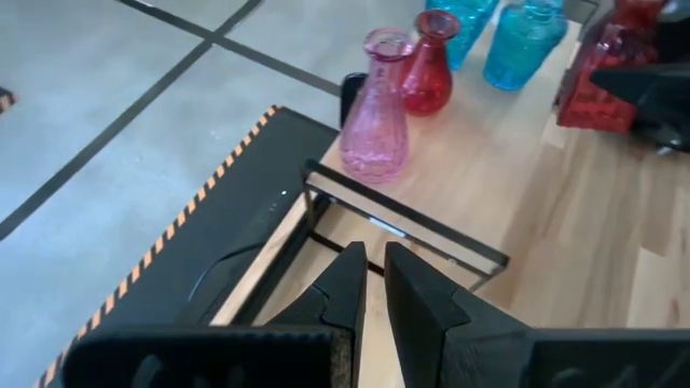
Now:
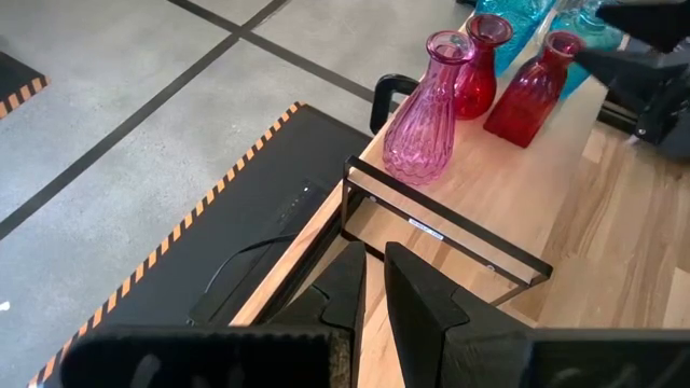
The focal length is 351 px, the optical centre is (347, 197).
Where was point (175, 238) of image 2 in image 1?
[157, 251]
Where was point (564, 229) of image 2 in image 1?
[533, 216]
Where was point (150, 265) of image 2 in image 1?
[133, 280]
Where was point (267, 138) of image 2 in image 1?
[246, 143]
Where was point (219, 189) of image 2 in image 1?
[200, 197]
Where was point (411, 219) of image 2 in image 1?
[372, 218]
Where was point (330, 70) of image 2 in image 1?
[306, 71]
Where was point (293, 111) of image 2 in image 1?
[271, 114]
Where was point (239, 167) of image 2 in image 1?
[220, 174]
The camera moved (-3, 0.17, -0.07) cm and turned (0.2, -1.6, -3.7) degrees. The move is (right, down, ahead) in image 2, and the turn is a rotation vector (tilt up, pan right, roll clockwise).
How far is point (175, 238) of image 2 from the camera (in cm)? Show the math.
Match in image 1: (157, 251)
Lens distortion: small
With the camera's turn undone = (157, 251) rotated by (-0.2, 1.6, 3.7) degrees = (166, 240)
Shift in x = 166 − 175 = -9 px, too small to triangulate
Depth by eye ≈ 136.4 cm
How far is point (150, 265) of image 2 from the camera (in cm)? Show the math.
Match in image 1: (133, 280)
Lens distortion: small
With the camera's turn undone = (133, 280) rotated by (-0.2, 1.6, 3.7) degrees = (141, 266)
Shift in x = 141 − 150 = -9 px, too small to triangulate
Depth by eye ≈ 131.2 cm
